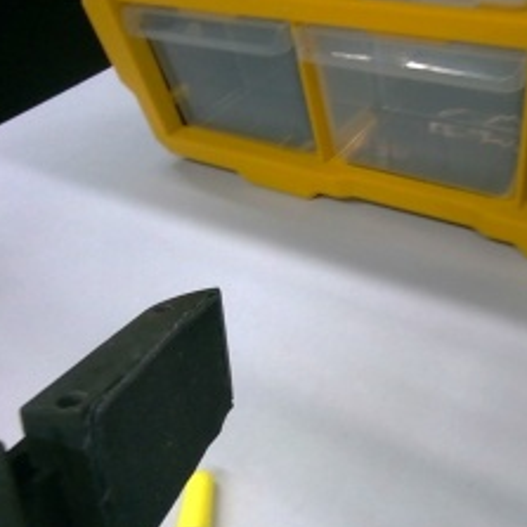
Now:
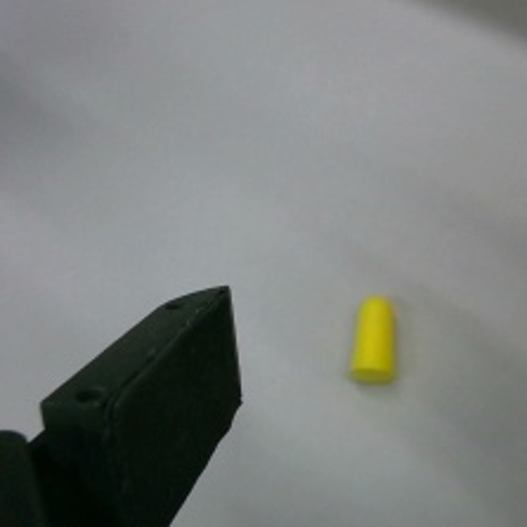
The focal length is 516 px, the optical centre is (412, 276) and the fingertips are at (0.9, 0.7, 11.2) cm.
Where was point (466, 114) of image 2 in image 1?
[284, 320]
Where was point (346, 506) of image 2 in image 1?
out of view
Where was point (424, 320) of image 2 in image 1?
[242, 481]
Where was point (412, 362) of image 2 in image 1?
[230, 518]
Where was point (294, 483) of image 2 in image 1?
out of view
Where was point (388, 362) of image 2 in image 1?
[208, 522]
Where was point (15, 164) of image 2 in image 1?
out of view
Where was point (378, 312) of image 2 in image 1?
[203, 483]
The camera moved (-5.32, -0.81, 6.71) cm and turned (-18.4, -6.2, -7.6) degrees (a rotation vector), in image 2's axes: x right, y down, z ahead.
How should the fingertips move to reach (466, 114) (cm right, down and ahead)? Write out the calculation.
In image 1: (284, 320)
Lens distortion: small
Corrected for the turn = (284, 320) rotated by (18.4, 6.2, 7.6) degrees = (346, 139)
Shift in x = 346 - 466 = -120 px
Pixels from centre = 346 - 412 = -66 px
Depth = (focal length * move right - pixels from centre * move ahead) / shift = (516 * (-5.32) - (-66) * 6.71) / (-120) = (-2745.12 - (-442.86)) / (-120) = -2302.26 / (-120) = 19.2 cm
Right of the camera = (x - centre x) * depth / focal length = (466 - 412) * 19.2 / 516 = 2.0 cm
Down from the camera = (y - centre y) * depth / focal length = (114 - 276) * 19.2 / 516 = -6.0 cm
From the fingertips = (right, down, depth) - fingertips = (2.0, -6.0, 19.2) - (0.9, 0.7, 11.2) = (1.1, -6.7, 8.0) cm
Between the fingers? no
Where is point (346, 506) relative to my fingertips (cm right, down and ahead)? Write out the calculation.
In image 1: out of view, so can't triangulate
Depth by eye: about 13.3 cm
Right of the camera = (x - centre x) * depth / focal length = (346 - 412) * 13.3 / 516 = -1.7 cm
Down from the camera = (y - centre y) * depth / focal length = (506 - 276) * 13.3 / 516 = 5.9 cm
From the fingertips = (right, down, depth) - fingertips = (-1.7, 5.9, 13.3) - (0.9, 0.7, 11.2) = (-2.6, 5.2, 2.1) cm
Between the fingers? no
